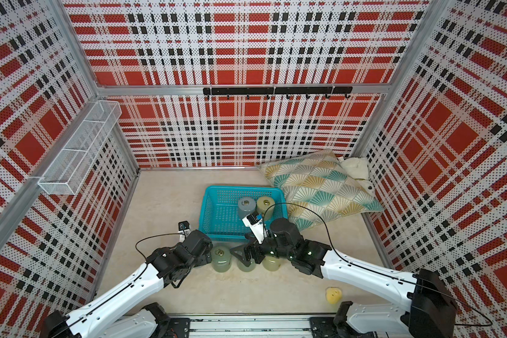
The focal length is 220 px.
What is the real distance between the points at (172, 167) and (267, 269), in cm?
77.1
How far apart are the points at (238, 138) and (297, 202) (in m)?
0.463
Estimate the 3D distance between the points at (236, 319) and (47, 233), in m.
0.667
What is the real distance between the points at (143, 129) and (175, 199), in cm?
37.5
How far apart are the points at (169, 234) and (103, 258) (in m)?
0.482
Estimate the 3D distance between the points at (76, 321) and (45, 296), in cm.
38.9
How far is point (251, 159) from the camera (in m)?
1.274
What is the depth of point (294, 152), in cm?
123.3
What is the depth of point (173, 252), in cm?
60.3
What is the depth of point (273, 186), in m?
1.048
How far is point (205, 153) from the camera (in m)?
1.233
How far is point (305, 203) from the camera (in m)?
0.902
